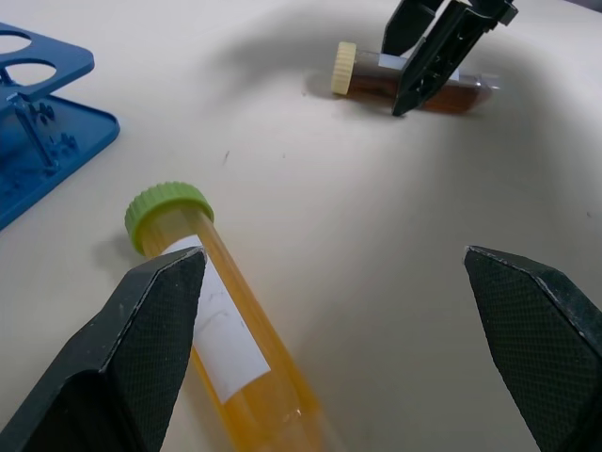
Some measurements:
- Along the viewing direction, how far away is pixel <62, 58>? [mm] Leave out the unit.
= 177
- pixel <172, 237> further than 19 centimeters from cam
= No.
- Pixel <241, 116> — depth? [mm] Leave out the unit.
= 227
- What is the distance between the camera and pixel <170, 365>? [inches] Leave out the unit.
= 3.0
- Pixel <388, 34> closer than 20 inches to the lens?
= Yes.
